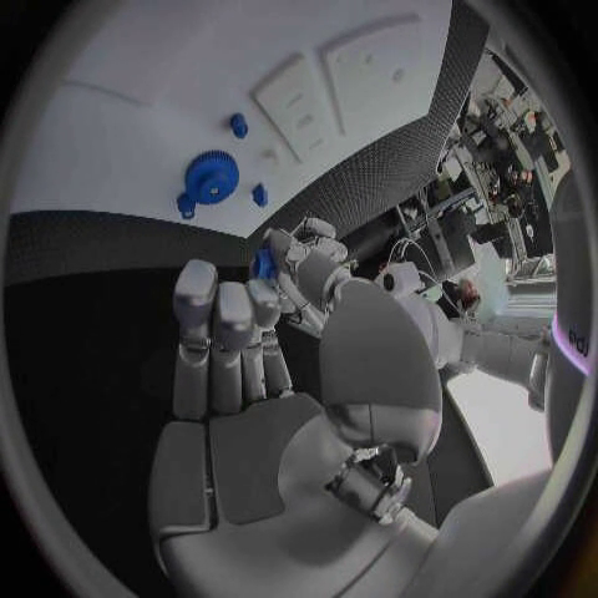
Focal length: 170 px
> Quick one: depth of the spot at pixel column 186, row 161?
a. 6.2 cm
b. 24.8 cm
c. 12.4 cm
c.
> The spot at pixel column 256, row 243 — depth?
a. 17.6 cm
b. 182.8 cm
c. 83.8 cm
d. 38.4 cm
d.
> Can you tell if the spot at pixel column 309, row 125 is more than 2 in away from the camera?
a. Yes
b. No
a.
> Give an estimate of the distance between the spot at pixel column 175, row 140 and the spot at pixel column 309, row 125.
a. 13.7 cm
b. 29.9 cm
a.
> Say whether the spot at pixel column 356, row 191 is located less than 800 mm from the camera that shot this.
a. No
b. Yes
b.
